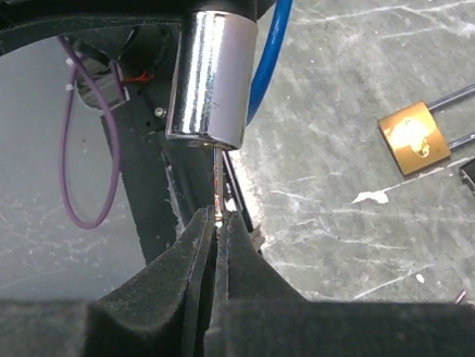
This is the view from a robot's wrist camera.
1. Which one's further back, the chrome cylinder near (208, 106) or the brass padlock near (420, 147)?
the brass padlock
2. open gripper how much for the chrome cylinder near (208, 106)?
2.3 cm
3. What is the true length of the chrome cylinder near (208, 106), not its size in pixels?
4.1 cm
